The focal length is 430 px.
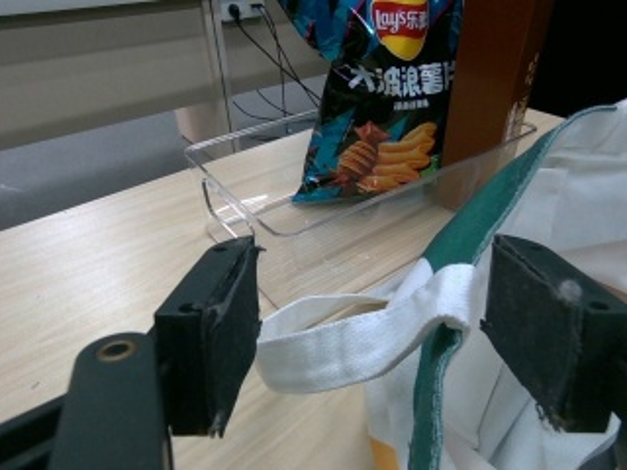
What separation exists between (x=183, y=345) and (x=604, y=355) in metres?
0.07

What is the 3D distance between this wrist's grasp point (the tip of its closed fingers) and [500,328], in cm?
3.5

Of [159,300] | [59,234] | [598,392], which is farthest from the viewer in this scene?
[59,234]

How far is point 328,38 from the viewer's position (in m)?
0.32

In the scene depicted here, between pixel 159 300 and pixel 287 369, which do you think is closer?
pixel 287 369

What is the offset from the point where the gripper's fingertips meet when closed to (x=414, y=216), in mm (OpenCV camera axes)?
(73, -24, 260)

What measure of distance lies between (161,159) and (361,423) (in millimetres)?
1439

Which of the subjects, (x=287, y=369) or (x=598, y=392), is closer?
(x=598, y=392)

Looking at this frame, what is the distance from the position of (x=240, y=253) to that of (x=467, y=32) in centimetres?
30.3

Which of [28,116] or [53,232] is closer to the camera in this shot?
[53,232]

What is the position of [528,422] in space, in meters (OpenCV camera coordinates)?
(0.112, 0.098, 0.214)

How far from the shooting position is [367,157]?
38.2 centimetres

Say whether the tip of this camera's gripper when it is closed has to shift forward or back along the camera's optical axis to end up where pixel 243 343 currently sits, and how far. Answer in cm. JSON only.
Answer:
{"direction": "back", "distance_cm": 2.3}

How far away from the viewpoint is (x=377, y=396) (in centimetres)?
23.7

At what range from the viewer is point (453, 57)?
34.2cm

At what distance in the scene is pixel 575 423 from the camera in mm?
70

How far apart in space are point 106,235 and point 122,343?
18.50 inches

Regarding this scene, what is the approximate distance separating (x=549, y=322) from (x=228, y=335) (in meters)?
0.06

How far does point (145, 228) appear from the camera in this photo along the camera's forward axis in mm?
483

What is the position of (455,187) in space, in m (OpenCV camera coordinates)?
(0.123, -0.042, 0.362)

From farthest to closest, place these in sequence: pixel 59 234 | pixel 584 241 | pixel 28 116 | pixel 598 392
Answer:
pixel 28 116
pixel 59 234
pixel 584 241
pixel 598 392

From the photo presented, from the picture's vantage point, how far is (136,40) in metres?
0.77

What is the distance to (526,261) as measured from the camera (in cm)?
8.3

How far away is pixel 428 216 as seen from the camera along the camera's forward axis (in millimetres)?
368

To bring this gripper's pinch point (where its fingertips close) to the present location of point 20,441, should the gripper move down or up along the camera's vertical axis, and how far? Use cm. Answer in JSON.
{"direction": "down", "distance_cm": 2.2}

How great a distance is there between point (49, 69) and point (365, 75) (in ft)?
2.04

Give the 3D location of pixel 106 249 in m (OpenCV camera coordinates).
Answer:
(-0.221, 0.016, 0.470)
